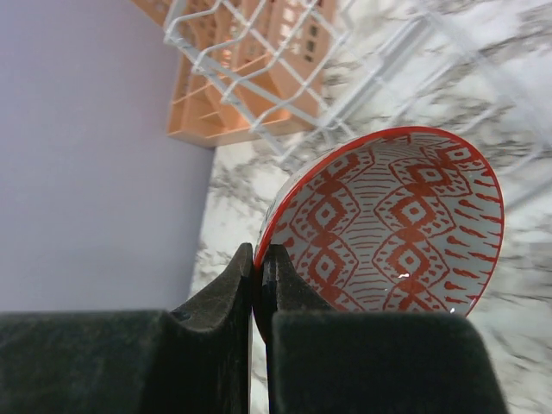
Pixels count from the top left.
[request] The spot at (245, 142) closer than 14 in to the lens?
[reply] no
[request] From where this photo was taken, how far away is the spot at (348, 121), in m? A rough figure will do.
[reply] 0.39 m
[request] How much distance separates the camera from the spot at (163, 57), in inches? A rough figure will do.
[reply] 25 in
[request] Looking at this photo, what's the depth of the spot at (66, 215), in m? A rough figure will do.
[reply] 0.56 m
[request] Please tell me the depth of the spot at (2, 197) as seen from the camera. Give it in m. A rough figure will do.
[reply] 0.51 m
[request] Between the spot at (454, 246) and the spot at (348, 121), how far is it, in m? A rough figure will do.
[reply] 0.25 m
